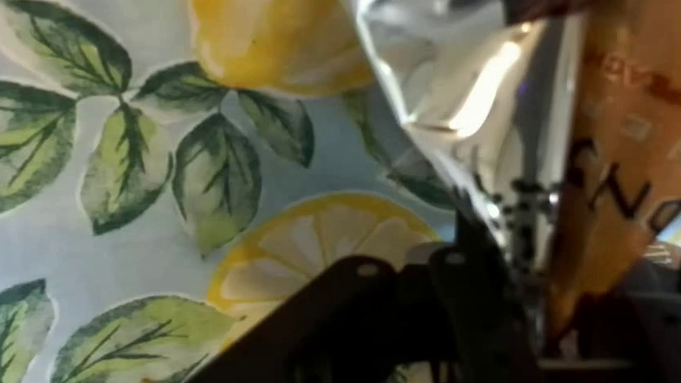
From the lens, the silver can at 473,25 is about 9.8cm away.
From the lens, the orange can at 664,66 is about 9.7cm away.
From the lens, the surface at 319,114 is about 17.6cm away.
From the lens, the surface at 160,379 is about 19.6cm away.
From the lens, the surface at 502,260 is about 11.1cm away.
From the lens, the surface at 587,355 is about 11.5cm away.
